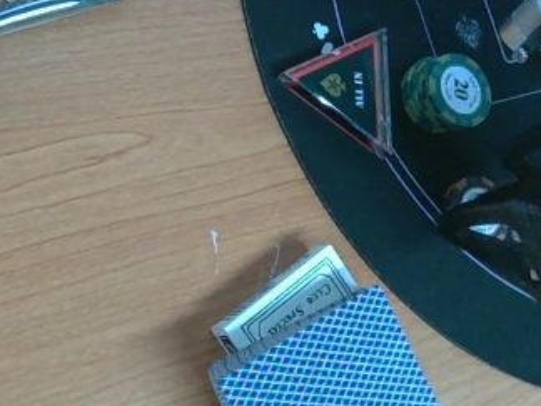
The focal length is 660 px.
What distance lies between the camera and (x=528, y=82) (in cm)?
40.3

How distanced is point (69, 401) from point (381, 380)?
0.427 feet

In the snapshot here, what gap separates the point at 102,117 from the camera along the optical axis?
0.29 m

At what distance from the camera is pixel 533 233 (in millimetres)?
269

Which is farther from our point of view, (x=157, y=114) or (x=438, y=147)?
(x=438, y=147)

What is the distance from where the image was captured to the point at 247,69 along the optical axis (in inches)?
12.71

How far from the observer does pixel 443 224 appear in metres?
0.34

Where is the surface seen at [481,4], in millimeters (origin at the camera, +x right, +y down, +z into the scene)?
(122, -115, 399)

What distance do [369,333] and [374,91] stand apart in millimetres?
131

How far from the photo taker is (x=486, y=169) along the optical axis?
376 mm

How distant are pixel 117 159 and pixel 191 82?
53 mm

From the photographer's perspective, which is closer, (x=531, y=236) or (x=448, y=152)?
(x=531, y=236)

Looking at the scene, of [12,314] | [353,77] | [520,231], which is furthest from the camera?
[353,77]

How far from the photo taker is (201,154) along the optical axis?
0.30m

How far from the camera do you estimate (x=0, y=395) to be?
244 millimetres

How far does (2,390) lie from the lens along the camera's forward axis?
0.803ft

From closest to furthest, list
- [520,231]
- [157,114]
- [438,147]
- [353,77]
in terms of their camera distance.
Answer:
[520,231]
[157,114]
[353,77]
[438,147]

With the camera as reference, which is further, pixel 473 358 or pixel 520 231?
pixel 473 358

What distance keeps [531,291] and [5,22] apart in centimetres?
25.7

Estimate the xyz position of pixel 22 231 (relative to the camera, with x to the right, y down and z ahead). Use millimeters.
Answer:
(-102, 12, 261)

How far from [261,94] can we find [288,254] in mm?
79

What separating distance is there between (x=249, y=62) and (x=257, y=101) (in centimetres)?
2.0

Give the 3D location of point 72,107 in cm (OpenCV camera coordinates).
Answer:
(-8.6, -4.2, 28.0)
